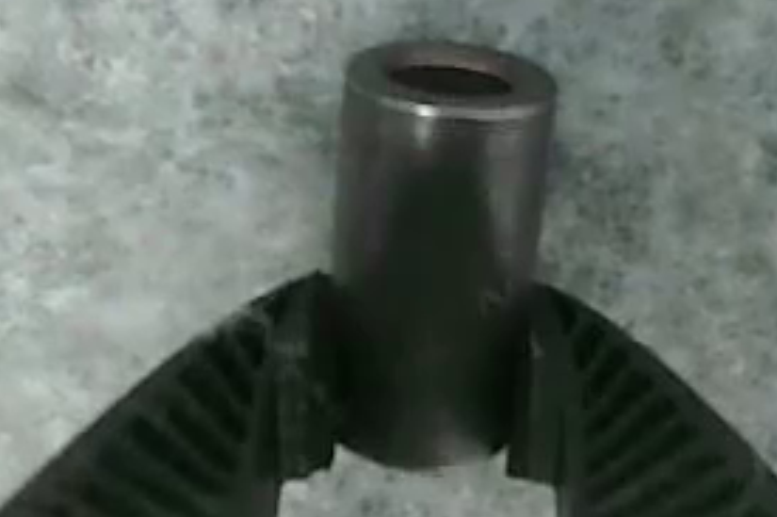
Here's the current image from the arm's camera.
Before the grasp: does the black metal sleeve fit within a 39 mm grip aperture?
Answer:
Yes
how long the black metal sleeve in real life
Answer in millimetres.
Answer:
39 mm
How far is the black metal sleeve from me, looking through this camera in millimetres?
Answer:
107 mm
